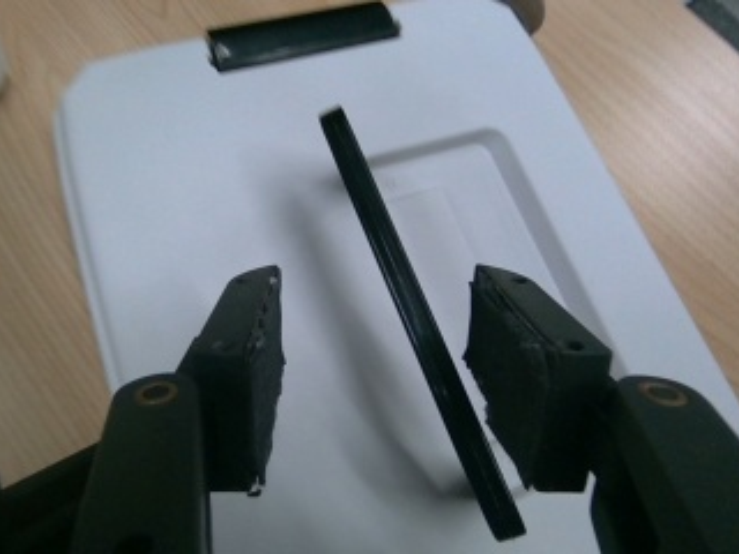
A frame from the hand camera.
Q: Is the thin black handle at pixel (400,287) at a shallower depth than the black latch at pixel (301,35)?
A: yes
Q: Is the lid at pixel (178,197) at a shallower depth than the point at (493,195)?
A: yes
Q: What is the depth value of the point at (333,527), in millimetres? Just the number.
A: 134
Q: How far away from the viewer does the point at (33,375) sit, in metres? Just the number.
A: 0.150
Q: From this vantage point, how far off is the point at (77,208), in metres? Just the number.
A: 0.148
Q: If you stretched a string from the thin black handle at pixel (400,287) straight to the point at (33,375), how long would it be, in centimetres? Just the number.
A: 12.1
